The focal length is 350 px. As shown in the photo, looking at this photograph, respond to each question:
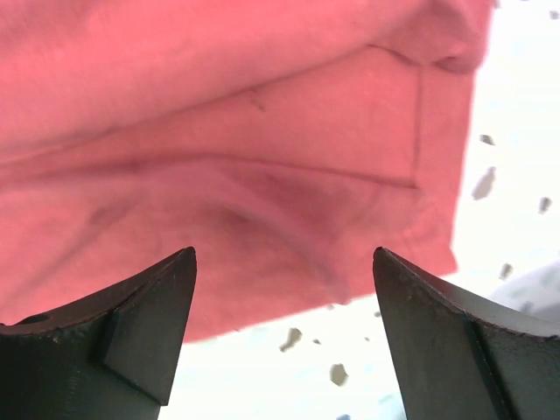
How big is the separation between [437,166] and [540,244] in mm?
103

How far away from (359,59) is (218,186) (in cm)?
9.4

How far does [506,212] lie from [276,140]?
153 mm

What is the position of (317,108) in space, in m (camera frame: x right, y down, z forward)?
(0.015, -0.053, 0.171)

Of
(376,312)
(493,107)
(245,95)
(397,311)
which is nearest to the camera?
(397,311)

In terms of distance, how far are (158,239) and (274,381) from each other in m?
0.122

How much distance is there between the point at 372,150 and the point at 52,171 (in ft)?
0.516

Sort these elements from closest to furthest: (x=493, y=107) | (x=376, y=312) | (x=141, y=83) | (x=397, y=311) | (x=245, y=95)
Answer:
(x=397, y=311), (x=141, y=83), (x=245, y=95), (x=493, y=107), (x=376, y=312)

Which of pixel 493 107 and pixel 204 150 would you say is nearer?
pixel 204 150

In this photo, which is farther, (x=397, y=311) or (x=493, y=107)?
(x=493, y=107)

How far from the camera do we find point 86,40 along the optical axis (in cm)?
14.3

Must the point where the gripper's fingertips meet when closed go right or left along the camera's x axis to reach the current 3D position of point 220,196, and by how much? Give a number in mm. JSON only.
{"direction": "left", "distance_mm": 32}

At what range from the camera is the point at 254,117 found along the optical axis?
0.549ft

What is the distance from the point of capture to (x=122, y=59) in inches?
5.72

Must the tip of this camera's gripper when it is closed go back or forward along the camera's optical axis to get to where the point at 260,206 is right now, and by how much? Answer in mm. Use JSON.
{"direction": "forward", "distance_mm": 33}

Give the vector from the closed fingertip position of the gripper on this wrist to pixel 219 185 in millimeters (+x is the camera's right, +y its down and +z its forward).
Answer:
(-33, -33, 25)

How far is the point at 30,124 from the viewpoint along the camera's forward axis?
14.2 cm

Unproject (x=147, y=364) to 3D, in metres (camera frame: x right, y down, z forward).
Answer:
(-0.040, 0.042, 0.097)

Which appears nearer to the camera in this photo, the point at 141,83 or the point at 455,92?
the point at 141,83

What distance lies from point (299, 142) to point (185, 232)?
7.5 cm

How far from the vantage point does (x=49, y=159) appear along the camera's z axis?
6.15 inches

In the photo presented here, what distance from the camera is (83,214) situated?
16.7 cm

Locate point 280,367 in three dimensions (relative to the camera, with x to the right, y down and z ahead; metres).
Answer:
(-0.004, 0.098, 0.221)

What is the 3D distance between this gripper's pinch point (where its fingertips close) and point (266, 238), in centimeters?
4.1

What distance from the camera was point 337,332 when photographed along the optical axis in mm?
220

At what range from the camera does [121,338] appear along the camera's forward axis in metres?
0.082

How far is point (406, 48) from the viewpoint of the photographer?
0.163 metres
